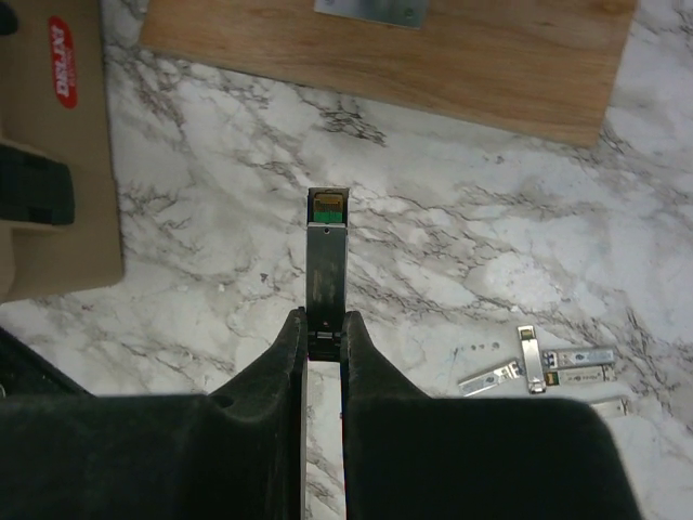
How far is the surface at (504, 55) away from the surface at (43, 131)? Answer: 39.3 cm.
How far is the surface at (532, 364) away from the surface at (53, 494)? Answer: 39.1 cm.
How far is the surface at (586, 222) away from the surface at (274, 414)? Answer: 37.9 cm.
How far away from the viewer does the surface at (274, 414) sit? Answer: 6.4 cm.
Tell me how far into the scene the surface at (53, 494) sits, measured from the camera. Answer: 3.0 cm.
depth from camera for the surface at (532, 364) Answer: 36.9 cm.
